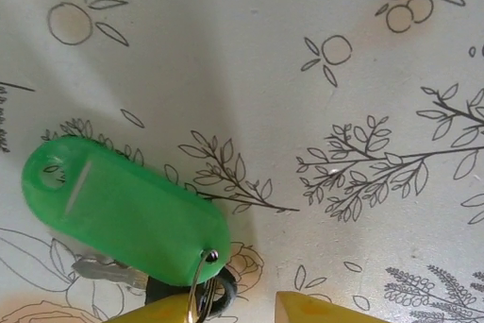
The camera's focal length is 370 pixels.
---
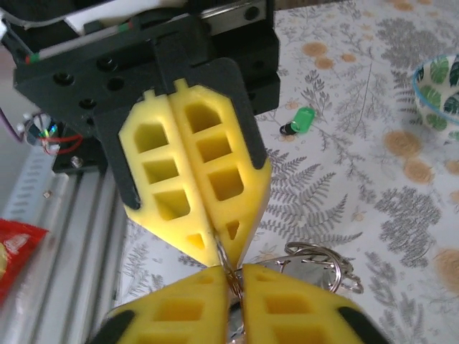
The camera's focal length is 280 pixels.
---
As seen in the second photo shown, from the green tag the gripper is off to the left.
